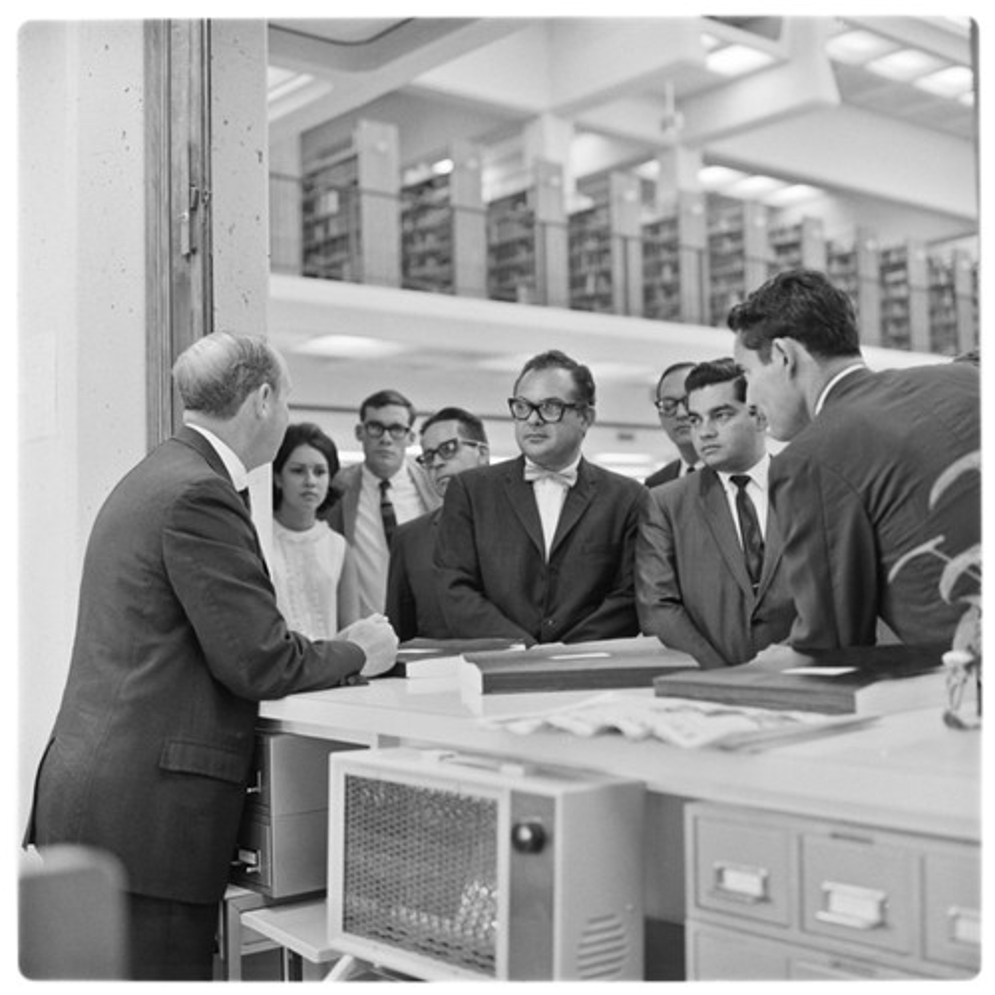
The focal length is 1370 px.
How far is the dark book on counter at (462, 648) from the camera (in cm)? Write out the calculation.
Opposite edges: (388, 674), (518, 641)
Physical size ≈ 27.8 cm
Size in pixels = sqrt((518 - 388)^2 + (674 - 641)^2) = 134 px
Depth = focal length * physical size / size in pixels = 1370 * 27.8 / 134 = 284.2 cm
